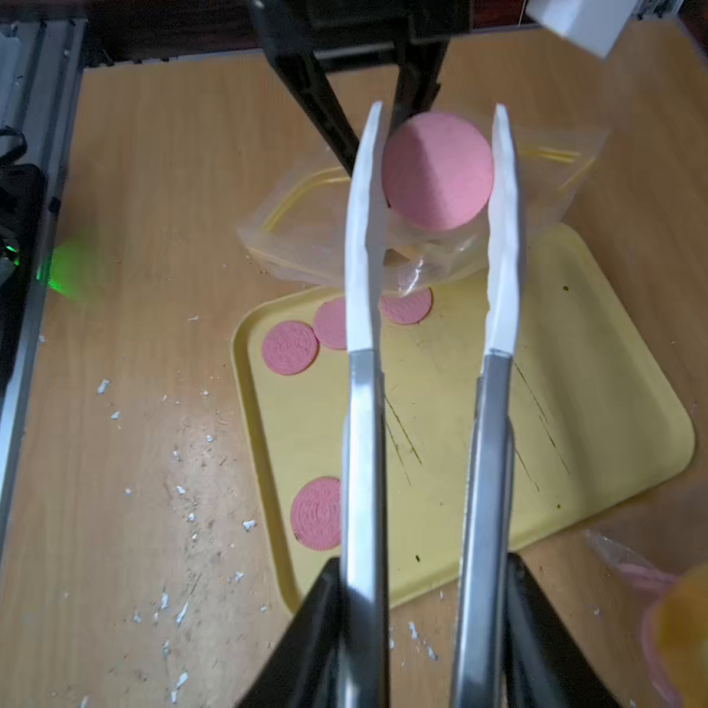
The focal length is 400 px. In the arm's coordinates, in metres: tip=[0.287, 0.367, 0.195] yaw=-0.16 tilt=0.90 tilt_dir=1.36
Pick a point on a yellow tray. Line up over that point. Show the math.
Yellow tray: at (576, 399)
Where the gripper would land: (396, 560)
Gap right in the picture ~ 0.136 m
Gap up in the picture ~ 0.107 m
Picture right, in the arm's axes = (cos(yaw), sin(yaw)) = (cos(-0.16), sin(-0.16)) = (0.987, -0.159)
Picture up, in the arm's axes = (-sin(yaw), cos(yaw)) = (0.159, 0.987)
Move = gap right * picture right + gap up * picture up = 0.136 * (0.987, -0.159) + 0.107 * (0.159, 0.987) = (0.151, 0.084) m
Goal = tip + move = (0.287, 0.367) + (0.151, 0.084) = (0.438, 0.451) m
Length of the move = sqrt(0.151**2 + 0.084**2) = 0.173 m
Lined up already (within 0.02 m)? 0.173 >= 0.02, so no
